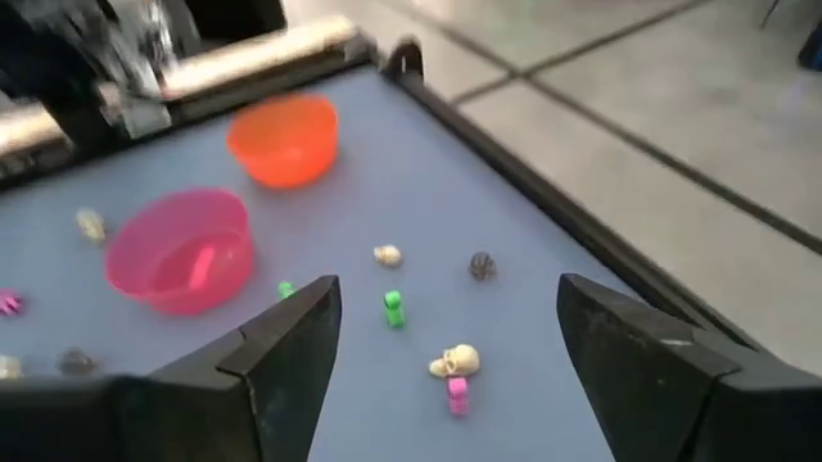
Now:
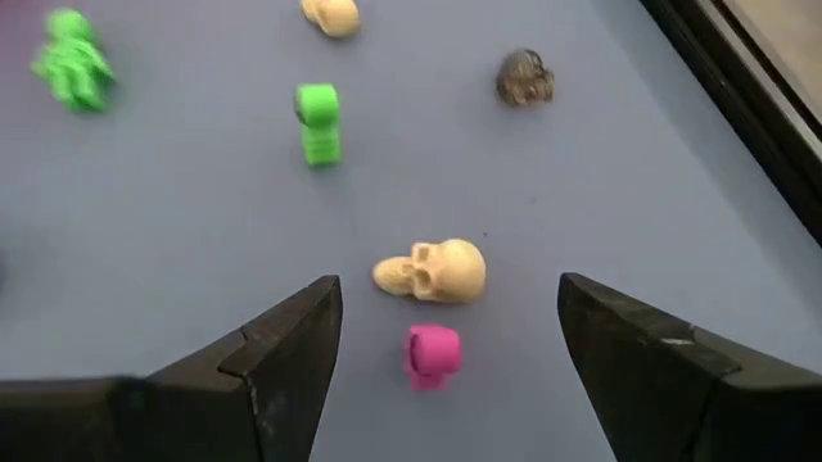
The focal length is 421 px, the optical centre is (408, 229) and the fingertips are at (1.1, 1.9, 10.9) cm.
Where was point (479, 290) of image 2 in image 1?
[477, 365]
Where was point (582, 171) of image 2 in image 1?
[521, 304]
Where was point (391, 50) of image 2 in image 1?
[418, 266]
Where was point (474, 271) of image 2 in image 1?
[472, 356]
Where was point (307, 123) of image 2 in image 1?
[389, 308]
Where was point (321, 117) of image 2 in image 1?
[395, 304]
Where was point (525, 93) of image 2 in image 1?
[483, 272]
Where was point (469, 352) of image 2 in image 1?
[480, 397]
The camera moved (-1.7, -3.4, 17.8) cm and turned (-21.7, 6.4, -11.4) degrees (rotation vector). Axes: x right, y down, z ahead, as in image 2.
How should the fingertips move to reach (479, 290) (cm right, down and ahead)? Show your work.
Same point in image 1: (477, 365)
Lens distortion: small
Corrected for the turn = (477, 365) rotated by (21.7, -6.4, 11.4) degrees = (416, 207)
Parallax in y = 207 − 290 = -83 px
Pixels from centre = 207 − 229 = -22 px
Depth = (focal length × move down − pixels from centre × move ahead) ÷ parallax = (421 × (-3.4) − (-22) × 17.8) ÷ (-83) = (-1431.4 − (-391.6)) ÷ (-83) = -1039.8 ÷ (-83) = 12.5 cm
Right of the camera = (x − centre x) × depth ÷ focal length = (479 − 408) × 12.5 ÷ 421 = 2.1 cm
Down from the camera = (y − centre y) × depth ÷ focal length = (290 − 229) × 12.5 ÷ 421 = 1.8 cm
From the fingertips = (right, down, depth) − fingertips = (2.1, 1.8, 12.5) − (1.1, 1.9, 10.9) = (1.0, -0.1, 1.6) cm
If I closed now, would that point be between the fingertips? maybe
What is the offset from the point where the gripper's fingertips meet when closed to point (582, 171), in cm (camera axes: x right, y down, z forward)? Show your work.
Same point in image 1: (521, 304)
Lens distortion: small
Corrected for the turn = (521, 304) rotated by (21.7, -6.4, 11.4) degrees = (471, 160)
Parallax in x = 471 − 582 = -111 px
Pixels from centre = 471 − 408 = 63 px
Depth = (focal length × move right − pixels from centre × move ahead) ÷ parallax = (421 × (-1.7) − 63 × 17.8) ÷ (-111) = (-715.7 − 1121.4) ÷ (-111) = -1837.1 ÷ (-111) = 16.6 cm
Right of the camera = (x − centre x) × depth ÷ focal length = (582 − 408) × 16.6 ÷ 421 = 6.9 cm
Down from the camera = (y − centre y) × depth ÷ focal length = (171 − 229) × 16.6 ÷ 421 = -2.3 cm
From the fingertips = (right, down, depth) − fingertips = (6.9, -2.3, 16.6) − (1.1, 1.9, 10.9) = (5.8, -4.2, 5.7) cm
If I closed now, would that point be between the fingertips? no
